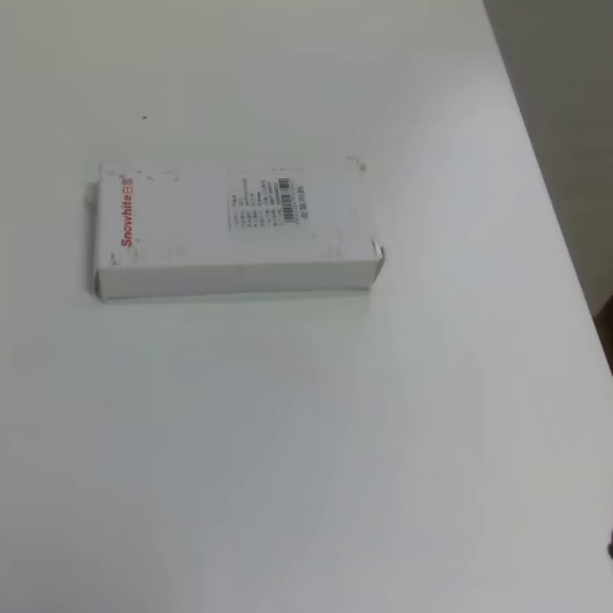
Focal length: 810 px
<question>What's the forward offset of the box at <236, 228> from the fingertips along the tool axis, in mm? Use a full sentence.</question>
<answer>Along the gripper's pointing direction, the box at <236, 228> lies ahead of the fingertips by 326 millimeters.</answer>
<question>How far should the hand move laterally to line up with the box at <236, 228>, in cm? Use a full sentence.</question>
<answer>Taken left-right from the claw, the box at <236, 228> is located 2.0 centimeters left.</answer>
